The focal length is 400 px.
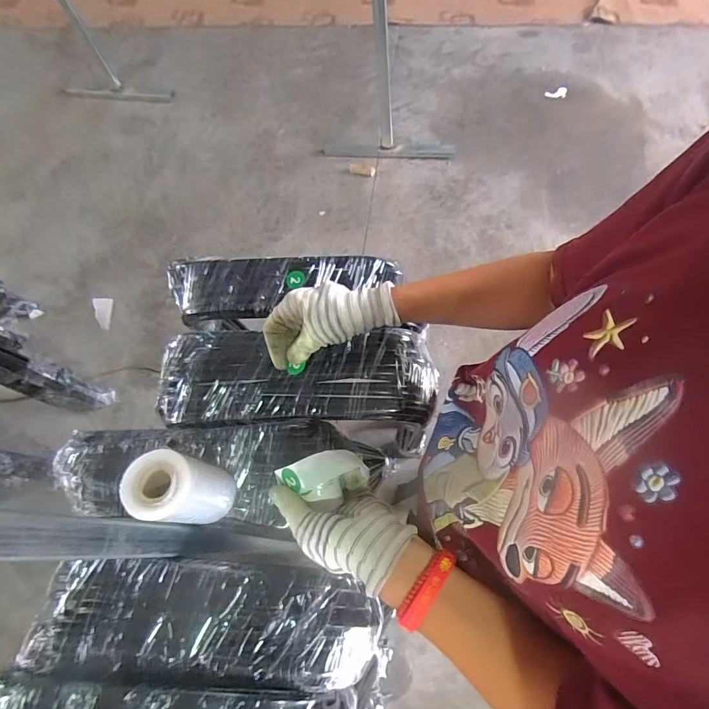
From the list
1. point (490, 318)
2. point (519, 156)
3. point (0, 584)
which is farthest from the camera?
point (519, 156)

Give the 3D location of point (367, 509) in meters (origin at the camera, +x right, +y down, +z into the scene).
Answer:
(0.012, 0.131, 0.320)

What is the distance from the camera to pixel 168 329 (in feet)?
5.55

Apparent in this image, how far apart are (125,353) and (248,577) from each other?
4.884 feet

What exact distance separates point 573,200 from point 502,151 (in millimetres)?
442

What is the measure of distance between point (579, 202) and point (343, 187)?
1.02 m

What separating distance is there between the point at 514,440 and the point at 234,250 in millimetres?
1848

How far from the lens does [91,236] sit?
192.2 cm

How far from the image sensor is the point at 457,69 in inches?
85.81

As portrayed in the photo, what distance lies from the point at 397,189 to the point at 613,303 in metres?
1.78

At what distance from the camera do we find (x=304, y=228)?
1864 mm

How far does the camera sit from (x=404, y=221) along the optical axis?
175.1cm

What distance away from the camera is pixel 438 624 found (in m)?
0.26

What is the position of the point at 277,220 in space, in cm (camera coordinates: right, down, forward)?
(-32.5, -57.7, 187.3)

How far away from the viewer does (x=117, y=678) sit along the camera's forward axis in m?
0.36

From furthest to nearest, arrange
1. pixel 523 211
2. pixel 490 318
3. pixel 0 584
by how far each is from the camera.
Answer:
1. pixel 523 211
2. pixel 0 584
3. pixel 490 318

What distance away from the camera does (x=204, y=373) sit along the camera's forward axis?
0.51 m

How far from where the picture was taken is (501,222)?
1657 mm

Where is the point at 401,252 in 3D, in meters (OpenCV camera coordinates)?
(0.204, -0.412, 1.680)

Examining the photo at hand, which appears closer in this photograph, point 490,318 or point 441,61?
point 490,318

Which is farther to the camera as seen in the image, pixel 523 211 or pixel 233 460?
pixel 523 211

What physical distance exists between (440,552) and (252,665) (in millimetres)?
214

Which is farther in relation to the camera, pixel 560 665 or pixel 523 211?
pixel 523 211
